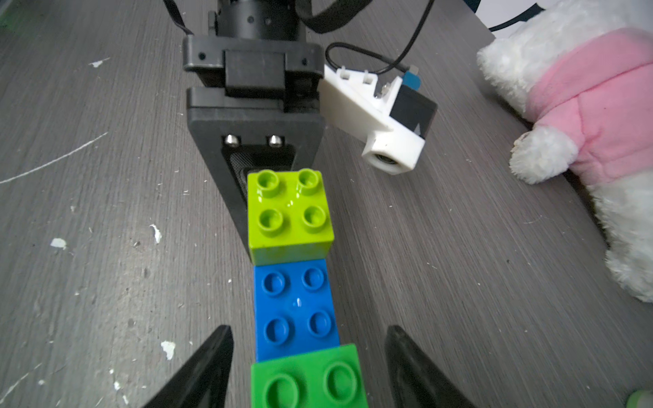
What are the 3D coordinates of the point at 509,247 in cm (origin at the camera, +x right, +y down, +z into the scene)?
(18.2, 3.7, 21.4)

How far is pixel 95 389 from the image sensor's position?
0.129 metres

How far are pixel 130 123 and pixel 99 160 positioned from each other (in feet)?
0.141

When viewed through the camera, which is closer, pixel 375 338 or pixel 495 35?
pixel 375 338

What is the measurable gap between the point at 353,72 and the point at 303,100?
47 millimetres

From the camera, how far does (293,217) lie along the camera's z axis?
3.46 inches

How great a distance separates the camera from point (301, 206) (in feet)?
0.295

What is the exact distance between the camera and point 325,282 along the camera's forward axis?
3.67 inches

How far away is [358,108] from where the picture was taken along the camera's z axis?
14.2 centimetres

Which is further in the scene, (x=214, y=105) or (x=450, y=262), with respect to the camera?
(x=450, y=262)

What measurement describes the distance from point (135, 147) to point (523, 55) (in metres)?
0.417

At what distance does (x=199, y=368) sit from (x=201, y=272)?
10.6 cm

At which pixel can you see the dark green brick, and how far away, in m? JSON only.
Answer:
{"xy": [307, 381], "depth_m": 0.065}

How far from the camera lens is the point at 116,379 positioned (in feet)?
0.433

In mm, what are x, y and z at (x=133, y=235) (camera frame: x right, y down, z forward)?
(-135, 21, 169)

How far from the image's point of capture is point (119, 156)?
7.75 inches

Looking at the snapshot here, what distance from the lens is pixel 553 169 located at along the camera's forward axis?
9.12 inches

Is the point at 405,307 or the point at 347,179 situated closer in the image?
the point at 405,307
